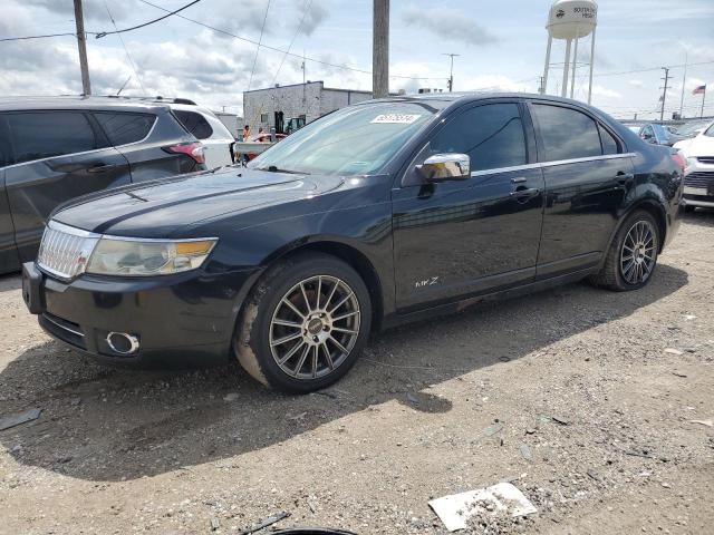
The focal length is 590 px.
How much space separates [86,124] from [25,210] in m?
1.08

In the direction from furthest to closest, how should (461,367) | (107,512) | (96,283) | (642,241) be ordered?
(642,241)
(461,367)
(96,283)
(107,512)

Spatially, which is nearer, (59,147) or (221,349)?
(221,349)

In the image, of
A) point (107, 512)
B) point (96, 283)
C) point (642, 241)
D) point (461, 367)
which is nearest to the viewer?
point (107, 512)

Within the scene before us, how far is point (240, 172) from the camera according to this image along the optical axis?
12.9 feet

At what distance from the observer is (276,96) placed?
49438 mm

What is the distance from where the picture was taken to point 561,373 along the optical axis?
139 inches

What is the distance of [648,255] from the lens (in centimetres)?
521

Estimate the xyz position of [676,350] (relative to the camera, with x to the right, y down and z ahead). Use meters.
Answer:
(2.14, 0.56, 3.93)

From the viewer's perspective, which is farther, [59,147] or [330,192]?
[59,147]

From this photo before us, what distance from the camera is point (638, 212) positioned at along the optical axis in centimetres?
498

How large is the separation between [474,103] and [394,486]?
8.60 feet

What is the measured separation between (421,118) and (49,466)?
111 inches

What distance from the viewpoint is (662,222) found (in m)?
5.22

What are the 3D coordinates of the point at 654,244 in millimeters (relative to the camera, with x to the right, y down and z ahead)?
(2652, -204, 5234)

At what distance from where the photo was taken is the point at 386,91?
11406mm

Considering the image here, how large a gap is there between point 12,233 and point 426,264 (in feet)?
13.4

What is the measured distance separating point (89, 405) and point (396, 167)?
7.09 ft

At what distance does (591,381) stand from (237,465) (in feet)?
6.86

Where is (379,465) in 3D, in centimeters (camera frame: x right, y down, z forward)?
(10, 88, 261)

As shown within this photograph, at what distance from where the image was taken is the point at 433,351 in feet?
12.7

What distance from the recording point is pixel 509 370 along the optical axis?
359 centimetres
